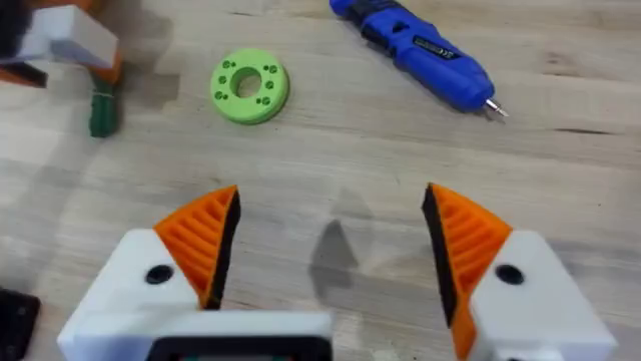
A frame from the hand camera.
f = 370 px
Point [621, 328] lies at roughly 33.1 centimeters from the camera.
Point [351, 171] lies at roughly 39.8 centimeters from the camera.
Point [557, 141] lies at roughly 37.0 centimeters from the camera.
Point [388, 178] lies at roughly 39.0 centimeters from the camera.
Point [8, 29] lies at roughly 29.0 centimeters from the camera.
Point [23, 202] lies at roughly 45.4 centimeters from the camera.
